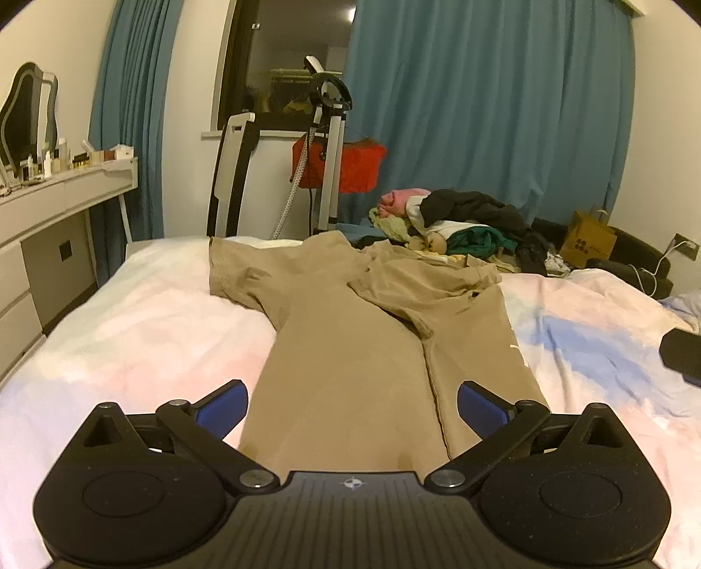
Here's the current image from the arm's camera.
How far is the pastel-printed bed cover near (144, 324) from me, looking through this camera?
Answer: About 14.5 in from the camera.
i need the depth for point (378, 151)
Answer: Its depth is about 46.5 in.
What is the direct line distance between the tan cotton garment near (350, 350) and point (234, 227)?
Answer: Around 39.2 in, point to point.
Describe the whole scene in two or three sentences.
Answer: A bedroom is seen from just above a bed with a pastel cover, where a tan garment is laid out in front of a black two-jawed gripper. Behind it are a heap of mixed clothes, a cardboard box, a red bag and an upright appliance with a hose. A white dressing table with a mirror stands on the left, and blue-teal curtains hang by a window at the back.
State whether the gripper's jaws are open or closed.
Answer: Open
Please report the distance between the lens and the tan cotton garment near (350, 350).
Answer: Around 15.0 in.
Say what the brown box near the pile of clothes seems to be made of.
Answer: Cardboard
